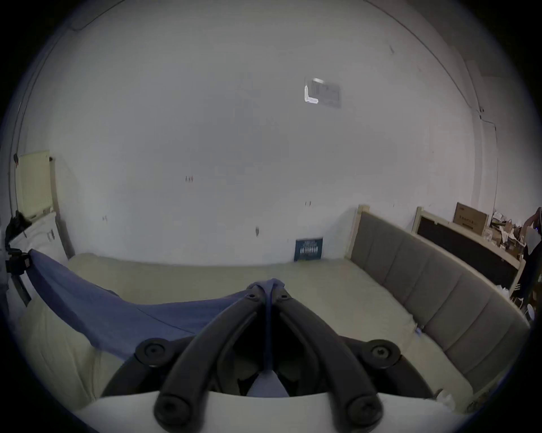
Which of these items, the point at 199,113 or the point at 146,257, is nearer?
the point at 199,113

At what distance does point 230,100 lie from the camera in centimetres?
60.5

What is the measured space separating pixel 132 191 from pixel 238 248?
0.67 meters

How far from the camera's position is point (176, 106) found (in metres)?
0.56

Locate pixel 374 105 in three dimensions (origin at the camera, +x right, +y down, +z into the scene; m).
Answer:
(0.656, -0.709, 0.714)

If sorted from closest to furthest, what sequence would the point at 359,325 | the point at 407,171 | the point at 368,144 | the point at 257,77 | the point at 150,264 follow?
1. the point at 359,325
2. the point at 257,77
3. the point at 150,264
4. the point at 368,144
5. the point at 407,171

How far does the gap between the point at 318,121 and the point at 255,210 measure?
0.57 meters

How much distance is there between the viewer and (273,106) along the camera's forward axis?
0.65 meters

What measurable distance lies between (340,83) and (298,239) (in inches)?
37.64

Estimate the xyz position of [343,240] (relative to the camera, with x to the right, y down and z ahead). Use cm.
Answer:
(46.5, 14.8, 95.6)

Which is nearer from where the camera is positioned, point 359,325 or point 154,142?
point 359,325

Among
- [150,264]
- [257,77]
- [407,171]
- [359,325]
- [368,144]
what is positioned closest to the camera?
[359,325]

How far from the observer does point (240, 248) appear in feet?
2.76

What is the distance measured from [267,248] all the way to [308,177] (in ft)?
1.45

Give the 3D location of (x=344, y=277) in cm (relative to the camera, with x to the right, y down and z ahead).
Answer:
(36.9, 30.5, 71.9)

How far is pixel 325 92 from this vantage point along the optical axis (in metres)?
0.66

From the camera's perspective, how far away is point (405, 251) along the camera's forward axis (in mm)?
503

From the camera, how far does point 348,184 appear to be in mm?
844

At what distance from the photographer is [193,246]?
78.6 centimetres

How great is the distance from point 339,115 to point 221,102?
24.22 inches

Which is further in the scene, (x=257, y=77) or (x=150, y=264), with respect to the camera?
(x=150, y=264)

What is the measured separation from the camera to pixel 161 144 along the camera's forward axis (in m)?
0.60

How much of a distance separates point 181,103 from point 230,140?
1.073 ft
